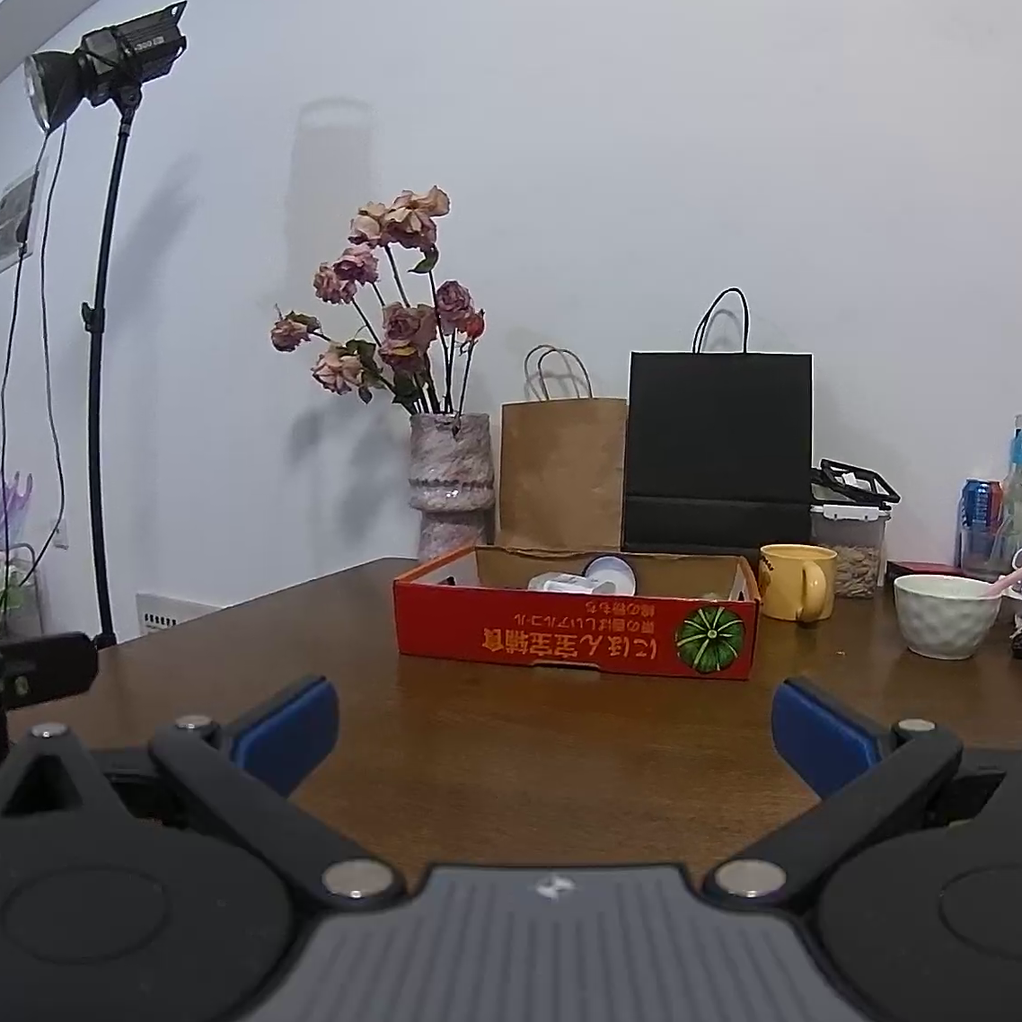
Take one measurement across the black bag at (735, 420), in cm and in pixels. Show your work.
True span ≈ 24.8 cm
Opposite edges: (627, 418), (810, 422)
Apparent span = √((810 − 627)² + (422 − 418)²) = 183 px
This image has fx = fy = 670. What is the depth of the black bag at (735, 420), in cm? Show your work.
Distance from the camera = focal length × true span / apparent span = 670 × 24.8 / 183 = 90.8 cm
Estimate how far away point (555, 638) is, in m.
0.572
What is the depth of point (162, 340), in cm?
128.6
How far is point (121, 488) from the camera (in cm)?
137.4
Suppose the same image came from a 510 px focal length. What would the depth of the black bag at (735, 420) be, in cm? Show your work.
Distance from the camera = focal length × true span / apparent span = 510 × 24.8 / 183 = 69.1 cm
